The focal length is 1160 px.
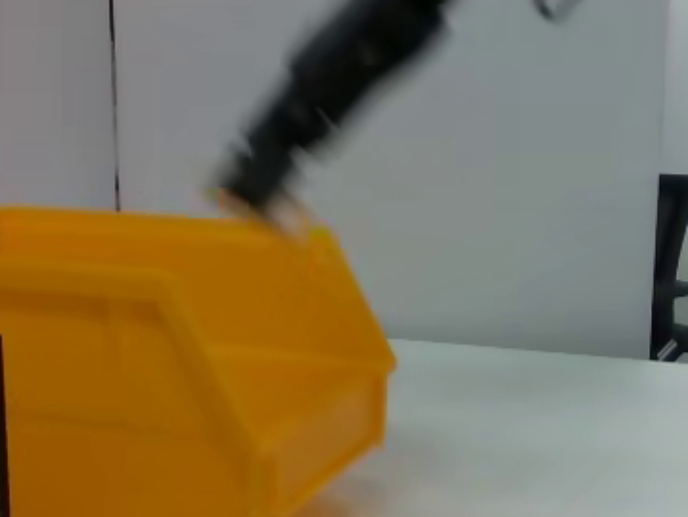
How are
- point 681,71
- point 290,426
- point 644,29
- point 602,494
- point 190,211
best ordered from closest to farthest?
1. point 290,426
2. point 602,494
3. point 644,29
4. point 190,211
5. point 681,71

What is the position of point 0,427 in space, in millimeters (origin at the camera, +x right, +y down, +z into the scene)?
(-106, 53, 363)

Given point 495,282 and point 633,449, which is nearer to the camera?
point 633,449

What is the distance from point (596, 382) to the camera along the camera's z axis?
730 millimetres

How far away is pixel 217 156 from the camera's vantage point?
88.2cm

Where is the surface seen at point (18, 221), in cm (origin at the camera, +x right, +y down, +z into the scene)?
(-16.3, -1.9, 59.0)

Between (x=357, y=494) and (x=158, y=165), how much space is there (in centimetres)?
42.8

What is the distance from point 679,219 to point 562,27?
109.5 cm

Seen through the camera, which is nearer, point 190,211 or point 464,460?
point 464,460

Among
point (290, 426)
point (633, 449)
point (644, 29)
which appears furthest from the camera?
point (644, 29)

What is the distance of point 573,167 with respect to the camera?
818 mm

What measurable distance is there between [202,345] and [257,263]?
0.134 m

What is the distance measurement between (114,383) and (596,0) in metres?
0.499

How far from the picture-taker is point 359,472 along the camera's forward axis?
22.27 inches

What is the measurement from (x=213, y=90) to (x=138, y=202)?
0.106 m

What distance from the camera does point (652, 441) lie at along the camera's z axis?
0.616 metres

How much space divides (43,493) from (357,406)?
131 mm

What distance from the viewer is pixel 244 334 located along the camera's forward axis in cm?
54.8

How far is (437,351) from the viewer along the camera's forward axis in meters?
0.815

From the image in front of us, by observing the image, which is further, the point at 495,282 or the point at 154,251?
the point at 495,282

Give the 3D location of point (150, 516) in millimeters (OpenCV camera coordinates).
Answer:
(-73, 97, 439)

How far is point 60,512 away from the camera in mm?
457

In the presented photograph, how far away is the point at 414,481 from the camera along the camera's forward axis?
55.3 centimetres
